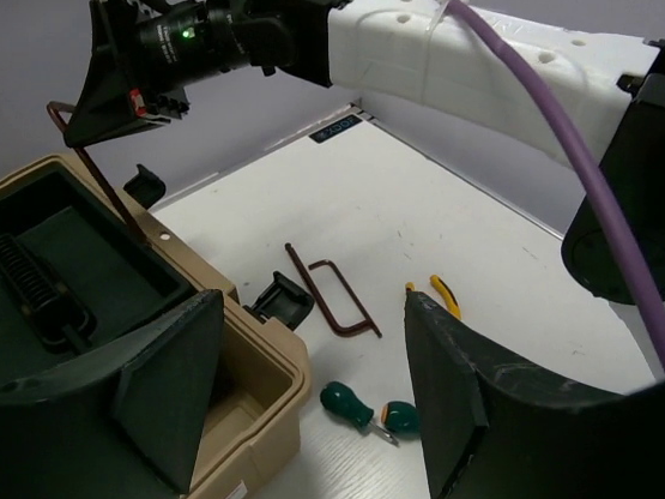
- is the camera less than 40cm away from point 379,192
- no
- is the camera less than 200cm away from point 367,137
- yes
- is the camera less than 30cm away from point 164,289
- no
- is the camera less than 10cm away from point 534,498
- yes
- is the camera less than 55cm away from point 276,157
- no
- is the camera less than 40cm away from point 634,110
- yes
